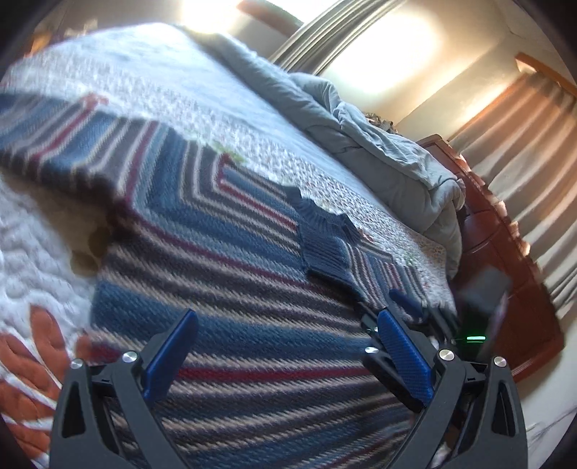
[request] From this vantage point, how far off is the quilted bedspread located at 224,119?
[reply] 43 cm
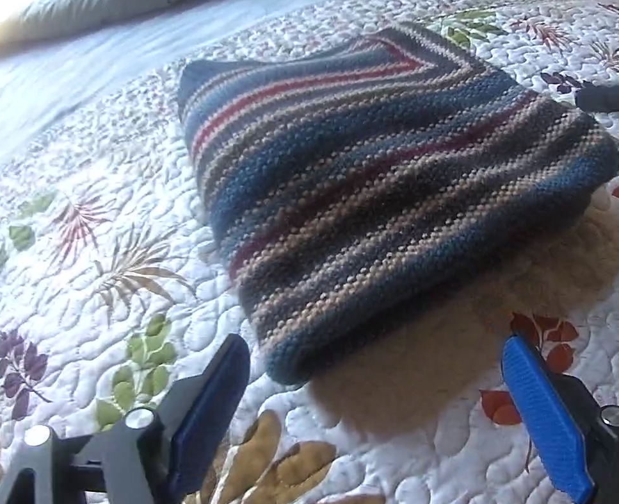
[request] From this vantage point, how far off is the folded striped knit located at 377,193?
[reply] 21 cm
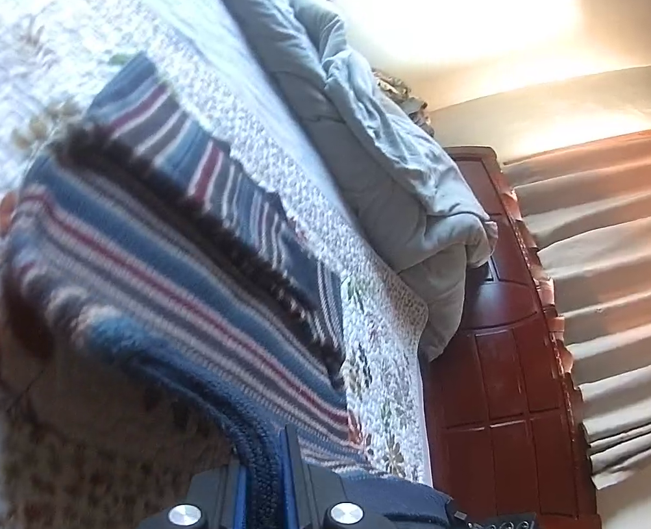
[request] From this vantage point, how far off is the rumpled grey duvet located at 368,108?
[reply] 107 cm
